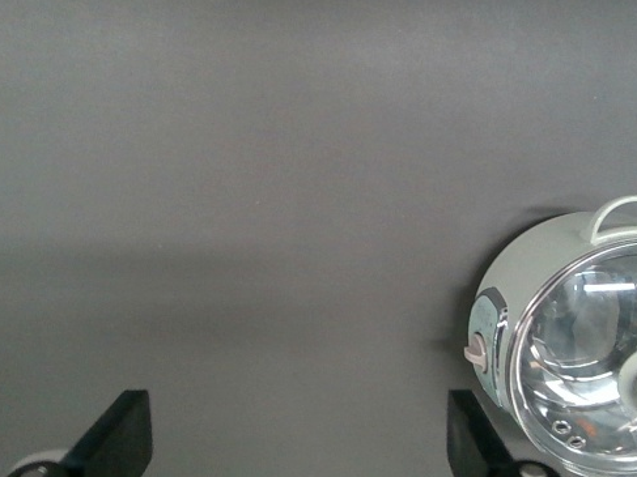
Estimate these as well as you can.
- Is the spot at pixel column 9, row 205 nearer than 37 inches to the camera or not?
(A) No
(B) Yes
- (B) Yes
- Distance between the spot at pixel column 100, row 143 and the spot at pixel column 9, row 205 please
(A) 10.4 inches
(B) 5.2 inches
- (B) 5.2 inches
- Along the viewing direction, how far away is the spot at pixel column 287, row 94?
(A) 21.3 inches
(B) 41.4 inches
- (A) 21.3 inches
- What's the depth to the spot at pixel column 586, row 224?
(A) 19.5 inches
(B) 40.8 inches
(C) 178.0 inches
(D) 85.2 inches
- (A) 19.5 inches
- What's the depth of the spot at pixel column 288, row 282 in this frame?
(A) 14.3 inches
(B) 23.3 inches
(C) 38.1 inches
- (B) 23.3 inches
